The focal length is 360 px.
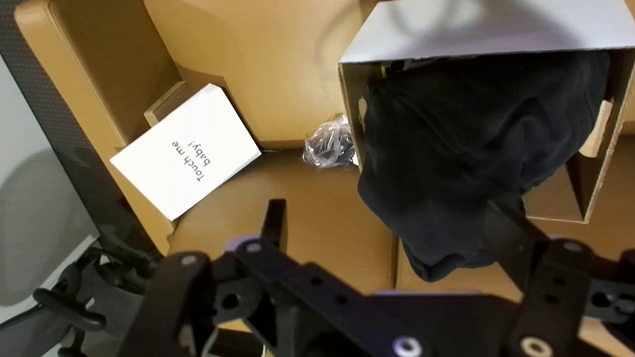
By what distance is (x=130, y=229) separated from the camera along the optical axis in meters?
2.219

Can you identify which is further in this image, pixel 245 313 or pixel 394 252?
pixel 394 252

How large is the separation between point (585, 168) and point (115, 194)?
2150 millimetres

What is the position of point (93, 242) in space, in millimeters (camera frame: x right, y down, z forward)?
(-1437, 400, 2314)

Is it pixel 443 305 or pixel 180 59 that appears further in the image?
pixel 180 59

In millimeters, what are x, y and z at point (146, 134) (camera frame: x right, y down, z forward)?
(-401, -105, 842)

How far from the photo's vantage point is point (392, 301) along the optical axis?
0.323 feet

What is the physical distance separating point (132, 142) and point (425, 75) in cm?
66.7

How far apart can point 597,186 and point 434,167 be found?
0.267 meters

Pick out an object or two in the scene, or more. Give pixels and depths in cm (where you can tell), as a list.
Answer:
- clear plastic bag (330, 144)
- box (476, 29): 54.2 cm

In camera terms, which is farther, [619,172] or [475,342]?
[619,172]

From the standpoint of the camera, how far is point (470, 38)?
524 millimetres

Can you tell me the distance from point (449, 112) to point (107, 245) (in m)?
2.502

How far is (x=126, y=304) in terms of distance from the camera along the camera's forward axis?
1548 millimetres

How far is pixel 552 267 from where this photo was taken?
0.331 ft

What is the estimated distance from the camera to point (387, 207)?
2.001 feet

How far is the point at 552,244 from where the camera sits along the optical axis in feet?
0.392

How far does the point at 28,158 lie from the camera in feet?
6.048
